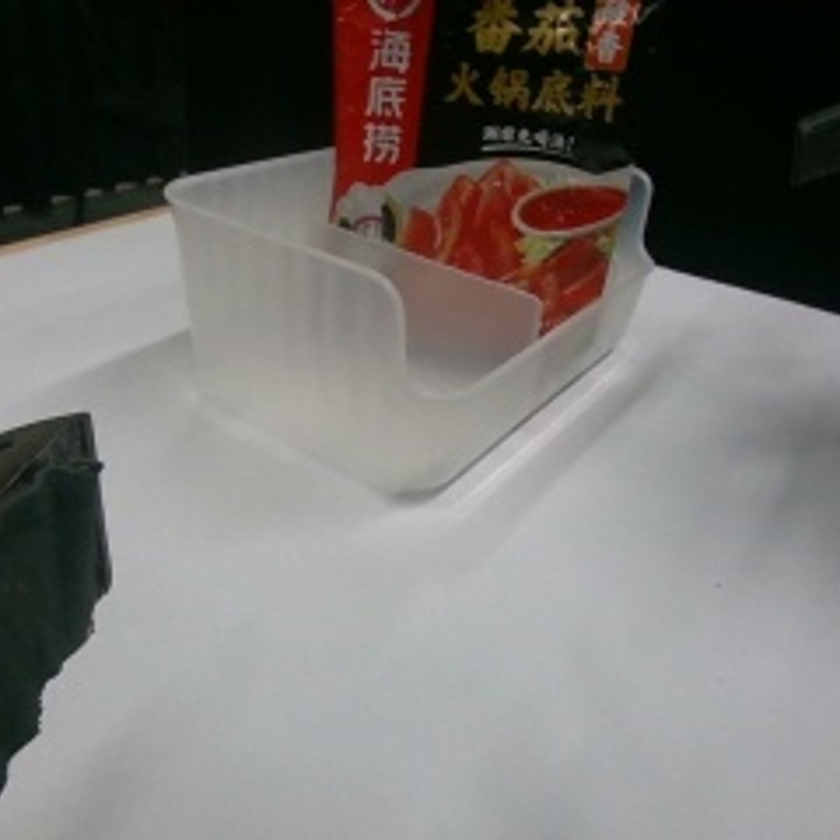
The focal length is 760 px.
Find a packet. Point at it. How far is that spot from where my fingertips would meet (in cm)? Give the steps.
Where the fingertips would meet: pixel (471, 471), depth ≈ 11.4 cm
Packet: pixel (484, 85), depth ≈ 33.6 cm
Ahead = object depth - fingertip depth = 33.6 - 11.4 = 22.2 cm
Right of the fingertips ≈ 2.5 cm
Down from the fingertips ≈ -15.6 cm
Distance = sqrt(ahead^2 + right^2 + down^2) = sqrt(22.2^2 + 2.5^2 + (-15.6)^2) = 27.2 cm
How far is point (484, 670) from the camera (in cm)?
23.2
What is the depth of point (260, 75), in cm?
145.7
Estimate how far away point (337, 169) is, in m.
0.367
